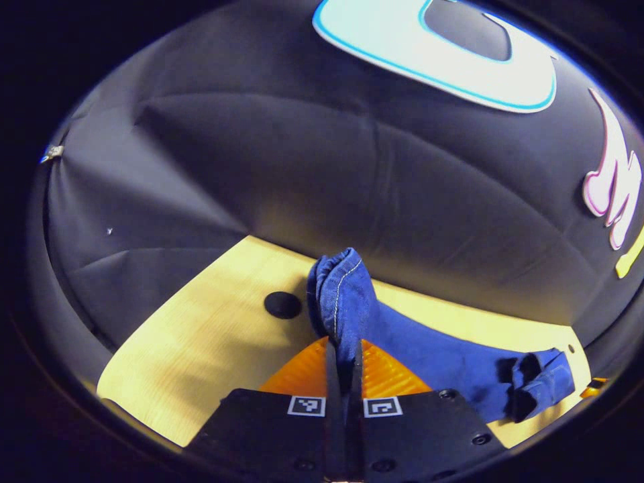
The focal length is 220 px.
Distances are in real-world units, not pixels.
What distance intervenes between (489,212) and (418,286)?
0.159m

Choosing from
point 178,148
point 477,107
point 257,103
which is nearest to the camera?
point 477,107

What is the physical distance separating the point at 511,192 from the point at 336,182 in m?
0.174

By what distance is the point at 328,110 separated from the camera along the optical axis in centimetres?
14.7

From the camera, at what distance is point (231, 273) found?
11.73 inches

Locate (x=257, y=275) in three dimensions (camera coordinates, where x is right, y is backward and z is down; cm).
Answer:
(-9.7, -30.6, 5.6)

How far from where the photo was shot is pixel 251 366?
180 mm

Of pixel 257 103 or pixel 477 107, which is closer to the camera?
pixel 477 107

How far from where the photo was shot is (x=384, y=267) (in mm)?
266

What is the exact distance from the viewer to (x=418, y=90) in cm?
11.2

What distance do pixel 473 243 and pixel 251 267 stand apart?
30.5 centimetres

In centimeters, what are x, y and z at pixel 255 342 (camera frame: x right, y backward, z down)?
(-7.8, -20.9, 12.7)

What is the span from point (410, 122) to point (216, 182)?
0.224m

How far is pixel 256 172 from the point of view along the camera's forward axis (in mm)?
209

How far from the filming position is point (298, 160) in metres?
0.189

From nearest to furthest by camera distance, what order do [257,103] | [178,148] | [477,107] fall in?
[477,107] → [257,103] → [178,148]

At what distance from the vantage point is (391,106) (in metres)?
0.131

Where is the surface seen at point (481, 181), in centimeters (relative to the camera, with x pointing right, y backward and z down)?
(14.1, -14.6, -6.3)

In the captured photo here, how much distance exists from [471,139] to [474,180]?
44 mm

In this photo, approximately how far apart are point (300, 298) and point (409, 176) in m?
0.216

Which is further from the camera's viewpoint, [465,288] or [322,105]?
[465,288]

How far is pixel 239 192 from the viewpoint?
237 millimetres

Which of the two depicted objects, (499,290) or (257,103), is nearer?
(257,103)
